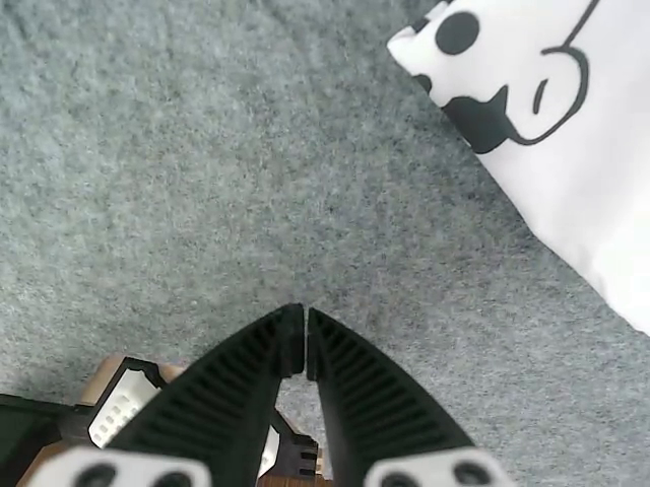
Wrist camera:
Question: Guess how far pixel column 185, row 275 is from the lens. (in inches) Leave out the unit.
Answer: 9

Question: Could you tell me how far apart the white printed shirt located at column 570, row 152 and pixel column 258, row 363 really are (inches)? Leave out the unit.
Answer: 4

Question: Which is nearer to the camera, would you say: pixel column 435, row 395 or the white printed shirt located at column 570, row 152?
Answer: white printed shirt located at column 570, row 152

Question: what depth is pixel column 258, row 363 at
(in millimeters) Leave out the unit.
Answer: 106

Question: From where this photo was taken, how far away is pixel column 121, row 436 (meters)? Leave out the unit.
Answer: 0.08

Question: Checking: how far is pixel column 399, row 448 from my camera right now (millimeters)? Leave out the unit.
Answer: 81

